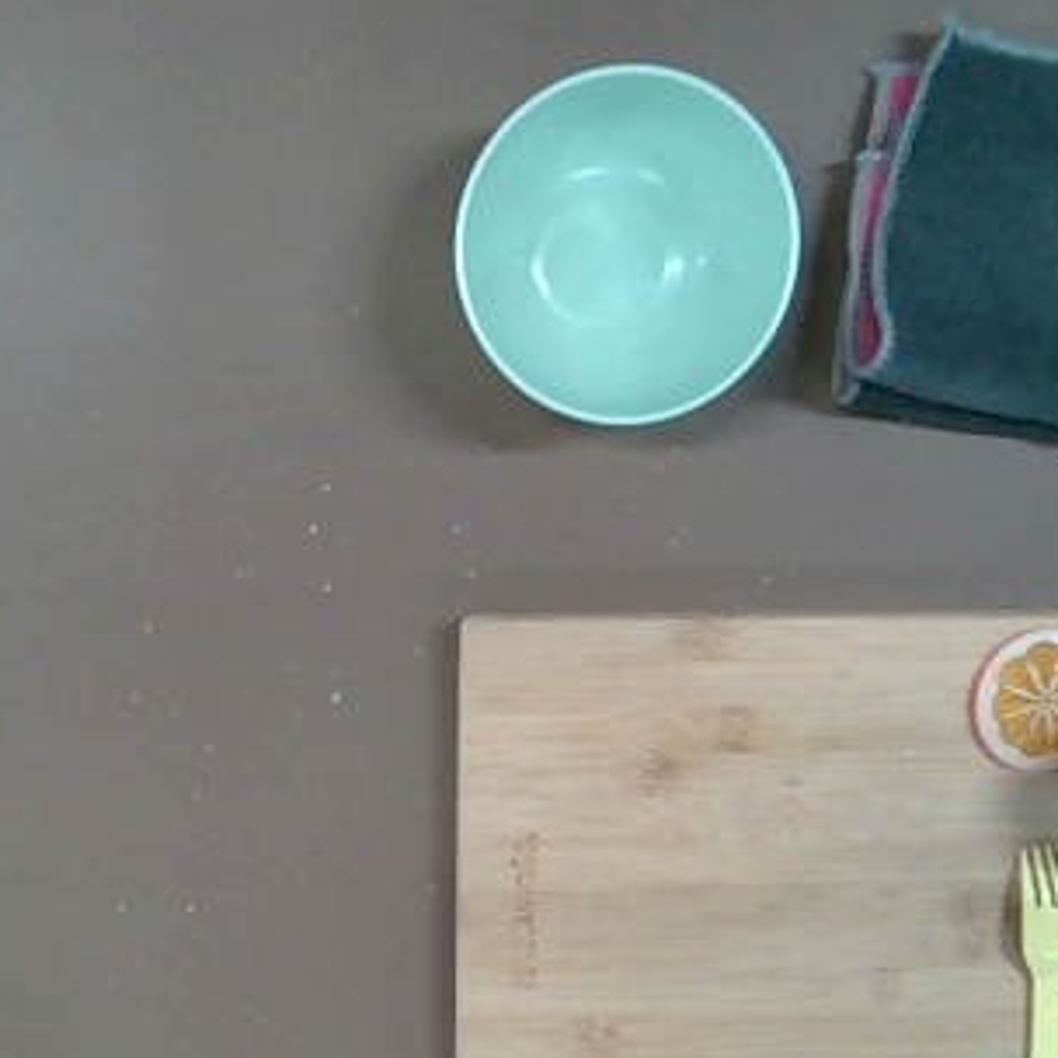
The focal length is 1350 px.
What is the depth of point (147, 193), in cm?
50.9
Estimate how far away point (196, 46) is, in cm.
49.9
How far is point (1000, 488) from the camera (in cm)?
53.2
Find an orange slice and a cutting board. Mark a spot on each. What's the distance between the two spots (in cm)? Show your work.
Orange slice: at (1042, 697), depth: about 53.1 cm
Cutting board: at (743, 830), depth: about 54.4 cm
Offset in the image plane: about 12.8 cm
Depth offset = 54.4 - 53.1 = 1.3 cm
Distance = sqrt(offset in the image plane^2 + depth offset^2) = sqrt(12.8^2 + 1.3^2) = 12.9 cm
